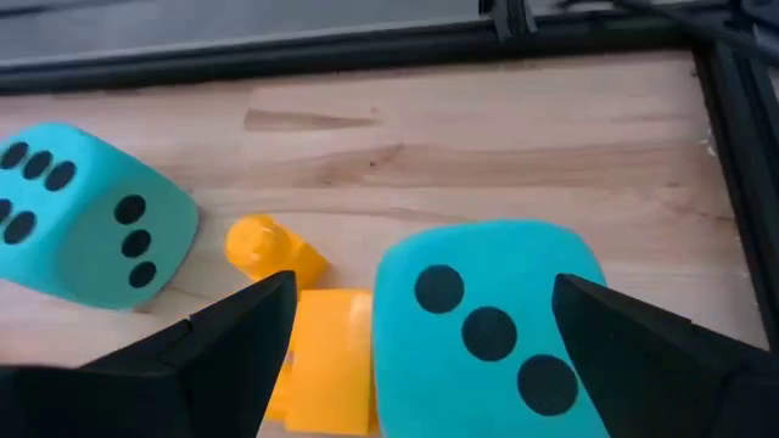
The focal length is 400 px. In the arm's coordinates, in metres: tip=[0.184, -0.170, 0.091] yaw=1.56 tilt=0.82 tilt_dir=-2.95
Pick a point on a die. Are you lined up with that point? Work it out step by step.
Die: pixel (488, 329)
Going straight down, the gripper lands at: (437, 307)
Error right in the image ≈ 0.016 m
Error up in the image ≈ -0.008 m
Image right, in the arm's axes = (cos(yaw), sin(yaw)) = (cos(1.56), sin(1.56)) = (0.011, 1.000)
Image up, in the arm's axes = (-sin(yaw), cos(yaw)) = (-1.000, 0.011)
Move = error right * image right + error up * image up = 0.016 * (0.011, 1.000) + (-0.008) * (-1.000, 0.011) = (0.008, 0.016) m
Target = tip + move = (0.184, -0.170) + (0.008, 0.016) = (0.192, -0.154) m
Length of the move = sqrt(0.008^2 + 0.016^2) = 0.018 m
Lined up (within 0.02 m)? 0.018 < 0.02, so yes
